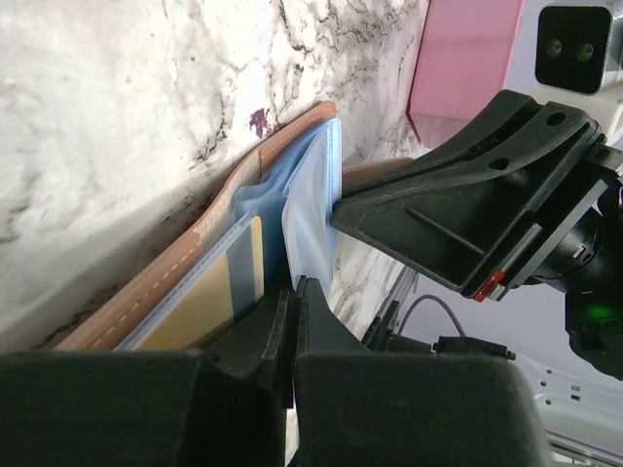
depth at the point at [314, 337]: 0.086 metres
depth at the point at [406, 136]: 0.361 metres
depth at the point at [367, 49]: 0.201 metres
